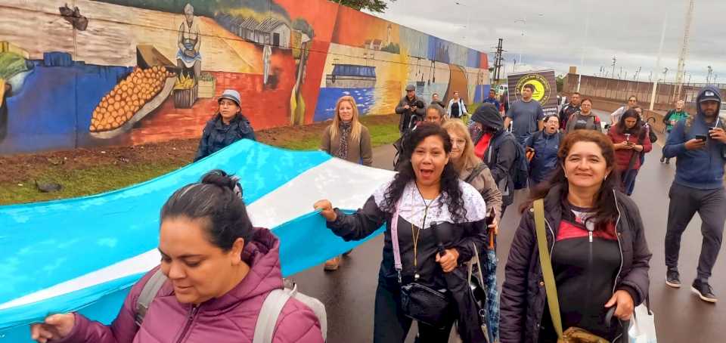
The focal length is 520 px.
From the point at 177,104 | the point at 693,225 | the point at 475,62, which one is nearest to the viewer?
the point at 693,225

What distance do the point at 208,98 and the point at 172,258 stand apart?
11.7m

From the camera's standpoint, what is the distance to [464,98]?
41.1 meters

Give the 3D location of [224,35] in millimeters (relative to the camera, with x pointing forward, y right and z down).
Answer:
(13141, -3518, -3460)

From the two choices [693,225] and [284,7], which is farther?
[284,7]

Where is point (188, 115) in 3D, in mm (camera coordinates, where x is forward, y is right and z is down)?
(12102, -4092, -1323)

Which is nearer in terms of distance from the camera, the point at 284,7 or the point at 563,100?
the point at 284,7

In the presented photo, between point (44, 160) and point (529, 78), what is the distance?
997 centimetres

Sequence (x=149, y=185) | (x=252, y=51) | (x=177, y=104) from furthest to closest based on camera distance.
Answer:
(x=252, y=51), (x=177, y=104), (x=149, y=185)

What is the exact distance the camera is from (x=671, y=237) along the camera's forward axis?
5.39m

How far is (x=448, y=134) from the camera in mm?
3062

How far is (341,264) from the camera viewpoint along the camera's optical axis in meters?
5.83

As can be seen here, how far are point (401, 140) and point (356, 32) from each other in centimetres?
1633

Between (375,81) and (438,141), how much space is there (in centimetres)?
2081

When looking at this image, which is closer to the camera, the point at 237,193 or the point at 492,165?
the point at 237,193

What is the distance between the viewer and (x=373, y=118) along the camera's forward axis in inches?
922

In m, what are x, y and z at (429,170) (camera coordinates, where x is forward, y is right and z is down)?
(2.90, 0.38, -0.01)

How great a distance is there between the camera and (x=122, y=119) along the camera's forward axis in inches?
404

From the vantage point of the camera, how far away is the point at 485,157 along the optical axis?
480cm

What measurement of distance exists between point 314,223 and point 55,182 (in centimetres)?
614

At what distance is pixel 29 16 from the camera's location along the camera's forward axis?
8305 millimetres

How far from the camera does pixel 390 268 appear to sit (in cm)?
296

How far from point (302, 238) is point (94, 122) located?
25.3 feet
